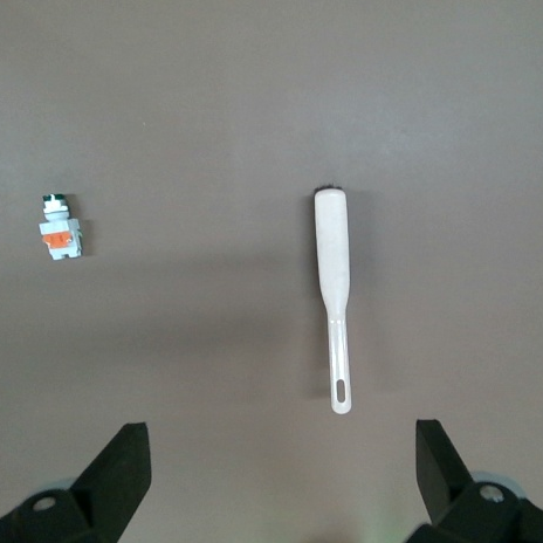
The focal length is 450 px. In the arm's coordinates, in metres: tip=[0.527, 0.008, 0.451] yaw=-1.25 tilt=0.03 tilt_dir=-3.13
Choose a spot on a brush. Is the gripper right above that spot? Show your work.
Brush: pixel (331, 232)
Where the gripper would land: (305, 258)
Offset right in the image ≈ 0.035 m
Offset up in the image ≈ 0.039 m
Image right, in the arm's axes = (cos(yaw), sin(yaw)) = (cos(-1.25), sin(-1.25)) = (0.315, -0.949)
Image up, in the arm's axes = (-sin(yaw), cos(yaw)) = (0.949, 0.315)
Move = offset right · image right + offset up · image up = 0.035 · (0.315, -0.949) + 0.039 · (0.949, 0.315) = (0.048, -0.021) m
Target = tip + move = (0.527, 0.008) + (0.048, -0.021) = (0.575, -0.013) m
Distance to move = √(0.048² + (-0.021)²) = 0.052 m
Lined up (within 0.02 m)? 0.052 ≥ 0.02, so no
